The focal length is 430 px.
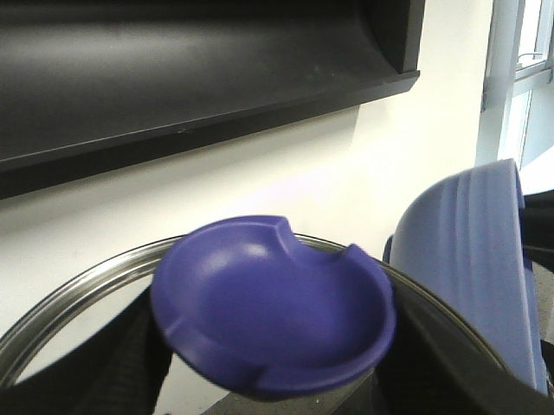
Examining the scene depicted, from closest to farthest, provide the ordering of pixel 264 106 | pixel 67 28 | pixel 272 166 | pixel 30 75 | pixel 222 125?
pixel 30 75 < pixel 67 28 < pixel 222 125 < pixel 264 106 < pixel 272 166

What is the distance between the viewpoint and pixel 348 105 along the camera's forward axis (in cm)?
42.0

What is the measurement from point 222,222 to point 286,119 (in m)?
0.24

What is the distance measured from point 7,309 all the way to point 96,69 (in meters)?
0.17

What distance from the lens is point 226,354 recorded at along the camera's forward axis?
0.302 ft

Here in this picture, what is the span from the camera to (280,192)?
46.7 centimetres

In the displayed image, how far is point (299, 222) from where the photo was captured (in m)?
0.50

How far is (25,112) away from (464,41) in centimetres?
66.2

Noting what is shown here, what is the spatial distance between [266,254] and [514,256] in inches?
5.56

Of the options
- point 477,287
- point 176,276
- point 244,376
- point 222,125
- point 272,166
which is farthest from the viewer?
point 272,166

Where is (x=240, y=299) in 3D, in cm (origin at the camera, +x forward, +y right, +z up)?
(11.2, -1.0, -2.9)

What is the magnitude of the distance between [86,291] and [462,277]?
183 mm

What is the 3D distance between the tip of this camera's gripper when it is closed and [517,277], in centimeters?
13.7

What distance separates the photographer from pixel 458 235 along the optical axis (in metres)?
0.24

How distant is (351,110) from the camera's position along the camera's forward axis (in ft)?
1.72

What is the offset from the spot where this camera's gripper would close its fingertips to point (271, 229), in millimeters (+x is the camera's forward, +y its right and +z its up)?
(14, -1, 21)

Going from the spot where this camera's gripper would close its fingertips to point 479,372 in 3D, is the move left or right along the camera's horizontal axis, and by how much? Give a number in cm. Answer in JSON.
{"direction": "right", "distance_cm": 3.5}

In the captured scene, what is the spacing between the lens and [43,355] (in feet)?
1.02

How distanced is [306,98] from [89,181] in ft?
0.61

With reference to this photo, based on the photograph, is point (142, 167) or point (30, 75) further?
point (142, 167)

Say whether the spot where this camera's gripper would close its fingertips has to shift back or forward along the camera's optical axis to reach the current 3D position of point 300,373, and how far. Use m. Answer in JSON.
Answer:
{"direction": "back", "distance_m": 0.029}

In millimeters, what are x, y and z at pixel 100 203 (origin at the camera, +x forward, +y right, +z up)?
(325, -134, -10)

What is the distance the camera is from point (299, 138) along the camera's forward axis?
47.2 cm

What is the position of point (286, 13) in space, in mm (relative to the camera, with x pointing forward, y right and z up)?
(391, 8, 161)

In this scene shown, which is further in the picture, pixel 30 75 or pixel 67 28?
pixel 67 28

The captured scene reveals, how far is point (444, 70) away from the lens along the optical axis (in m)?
0.67

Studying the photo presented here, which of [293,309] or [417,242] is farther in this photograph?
[417,242]
